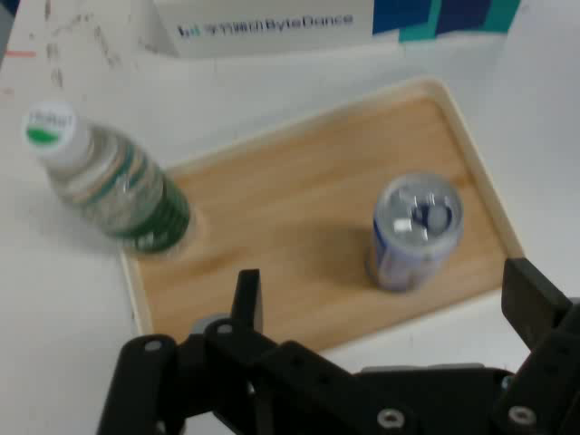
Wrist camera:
* **the can at (412, 230) width, estimated:** 5 cm
* **the bottle at (113, 187) aperture needed:** 5 cm
* **closer: the tray at (299, 209) or the can at (412, 230):** the can
* **the bottle at (113, 187) depth (from camera):** 33 cm
